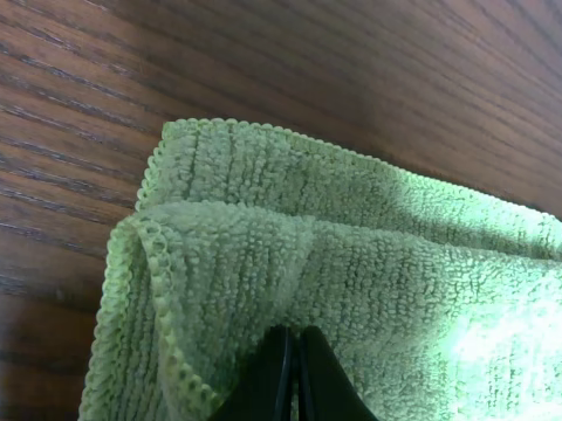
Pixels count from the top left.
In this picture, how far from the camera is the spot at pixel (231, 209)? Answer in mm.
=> It's roughly 89 mm from the lens.
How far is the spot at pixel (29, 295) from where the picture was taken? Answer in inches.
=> Looks like 3.0 in.
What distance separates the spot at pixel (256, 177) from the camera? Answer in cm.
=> It's roughly 9.6 cm from the lens.
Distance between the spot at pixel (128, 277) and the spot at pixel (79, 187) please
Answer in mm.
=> About 22 mm apart.
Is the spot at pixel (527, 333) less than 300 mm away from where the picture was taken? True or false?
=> true
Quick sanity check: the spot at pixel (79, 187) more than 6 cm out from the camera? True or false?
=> true
